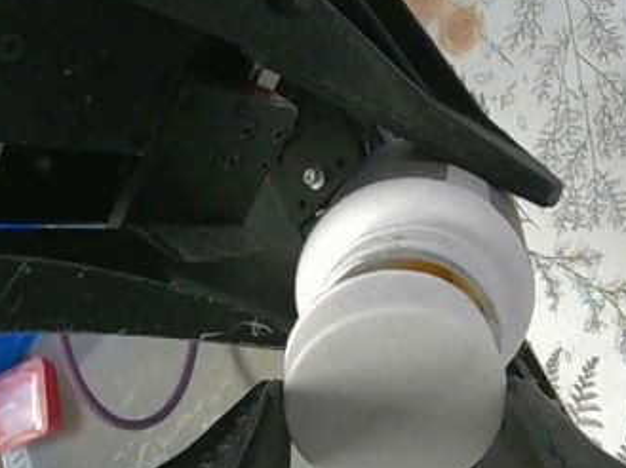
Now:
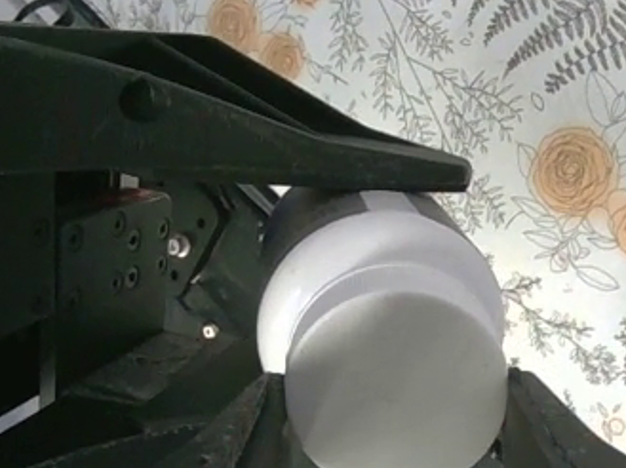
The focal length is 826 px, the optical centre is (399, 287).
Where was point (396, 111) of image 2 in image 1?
[551, 100]
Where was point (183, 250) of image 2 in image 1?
[317, 182]
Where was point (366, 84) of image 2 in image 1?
[530, 70]
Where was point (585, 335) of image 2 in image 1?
out of view
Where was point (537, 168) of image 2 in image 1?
out of view
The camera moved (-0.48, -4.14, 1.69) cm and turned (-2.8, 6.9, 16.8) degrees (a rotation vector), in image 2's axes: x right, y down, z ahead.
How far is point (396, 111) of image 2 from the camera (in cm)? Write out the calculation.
Same point in image 1: (551, 100)
Lens distortion: small
Without the rotation = (551, 100) rotated by (2.8, -6.9, -16.8) degrees = (386, 38)
Parallax in y = 38 - 111 = -73 px
Pixels from centre = 38 - 287 = -249 px
Depth = (focal length * move down - pixels from centre * move ahead) / parallax = (826 * (-4.14) - (-249) * 1.69) / (-73) = (-3419.64 - (-420.81)) / (-73) = -2998.83 / (-73) = 41.1 cm
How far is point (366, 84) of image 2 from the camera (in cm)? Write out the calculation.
Same point in image 1: (530, 70)
Lens distortion: small
Without the rotation = (530, 70) rotated by (2.8, -6.9, -16.8) degrees = (358, 14)
Parallax in y = 14 - 84 = -70 px
Pixels from centre = 14 - 287 = -273 px
Depth = (focal length * move down - pixels from centre * move ahead) / parallax = (826 * (-4.14) - (-273) * 1.69) / (-70) = (-3419.64 - (-461.37)) / (-70) = -2958.27 / (-70) = 42.3 cm
